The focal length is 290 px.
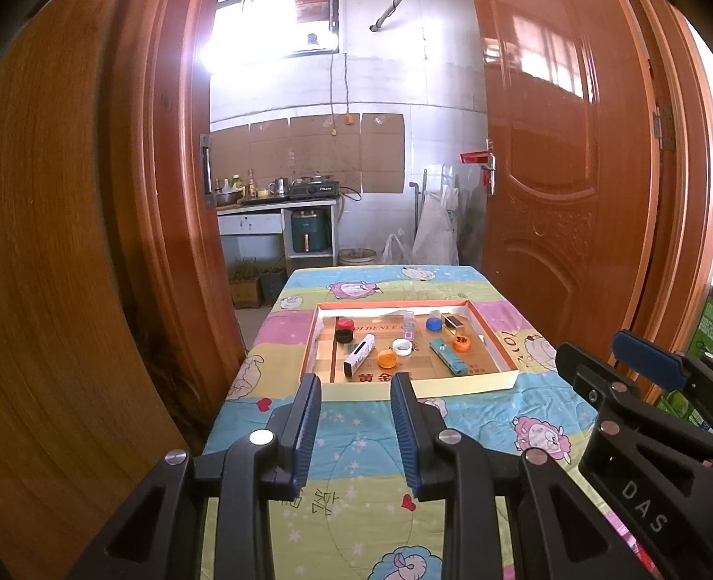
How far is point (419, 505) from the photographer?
21.6 centimetres

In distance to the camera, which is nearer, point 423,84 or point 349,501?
point 349,501

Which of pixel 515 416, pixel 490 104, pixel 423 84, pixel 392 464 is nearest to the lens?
pixel 392 464

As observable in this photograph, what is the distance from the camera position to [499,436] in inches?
11.11

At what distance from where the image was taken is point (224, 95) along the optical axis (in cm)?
185.7

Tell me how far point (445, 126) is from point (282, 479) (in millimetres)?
2490

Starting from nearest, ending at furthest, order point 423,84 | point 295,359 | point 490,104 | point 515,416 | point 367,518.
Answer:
point 367,518 → point 515,416 → point 295,359 → point 490,104 → point 423,84

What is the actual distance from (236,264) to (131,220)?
1999 millimetres

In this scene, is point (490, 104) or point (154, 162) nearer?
point (154, 162)

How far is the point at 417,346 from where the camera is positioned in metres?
0.46

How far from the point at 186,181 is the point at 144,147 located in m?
0.08

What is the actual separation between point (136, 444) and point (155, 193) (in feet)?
0.81

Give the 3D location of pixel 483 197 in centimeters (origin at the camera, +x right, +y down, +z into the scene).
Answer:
(79.5, -59.1, 164.4)

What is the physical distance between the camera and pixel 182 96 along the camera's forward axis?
23.7 centimetres

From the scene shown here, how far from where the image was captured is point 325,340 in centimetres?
48.4

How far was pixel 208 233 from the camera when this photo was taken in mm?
336

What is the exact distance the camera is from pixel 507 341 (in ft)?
1.52

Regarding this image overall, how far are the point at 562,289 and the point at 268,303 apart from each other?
1.86 metres

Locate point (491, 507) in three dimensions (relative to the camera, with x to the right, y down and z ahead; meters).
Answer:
(0.031, 0.049, 0.047)

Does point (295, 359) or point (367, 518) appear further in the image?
point (295, 359)

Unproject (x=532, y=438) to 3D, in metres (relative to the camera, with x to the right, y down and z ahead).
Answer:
(0.213, 0.176, 0.270)

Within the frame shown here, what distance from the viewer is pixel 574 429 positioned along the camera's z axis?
0.870ft

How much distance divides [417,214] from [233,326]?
2.00 metres
